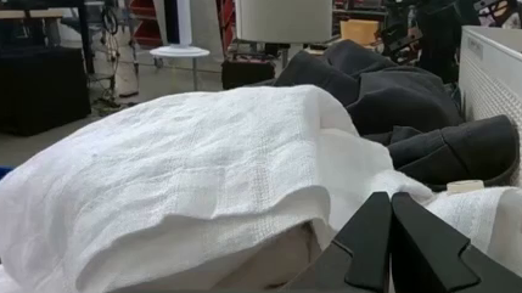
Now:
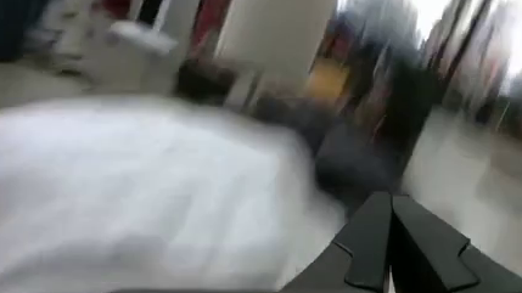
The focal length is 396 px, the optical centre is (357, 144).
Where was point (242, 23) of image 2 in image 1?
[251, 6]
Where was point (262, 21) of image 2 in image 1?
out of view
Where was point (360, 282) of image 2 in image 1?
on the gripper
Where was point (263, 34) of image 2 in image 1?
[274, 9]
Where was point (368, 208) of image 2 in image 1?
on the gripper
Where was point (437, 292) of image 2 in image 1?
on the gripper
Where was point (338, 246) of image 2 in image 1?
on the gripper
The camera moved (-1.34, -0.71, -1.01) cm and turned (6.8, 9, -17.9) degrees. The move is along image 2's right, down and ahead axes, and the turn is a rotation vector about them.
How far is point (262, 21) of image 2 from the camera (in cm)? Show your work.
In image 1: out of view, so can't triangulate
Estimated depth ≈ 52.8 cm
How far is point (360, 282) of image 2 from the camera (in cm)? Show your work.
In image 1: it moves with the camera, so can't triangulate
Estimated depth ≈ 6.0 cm
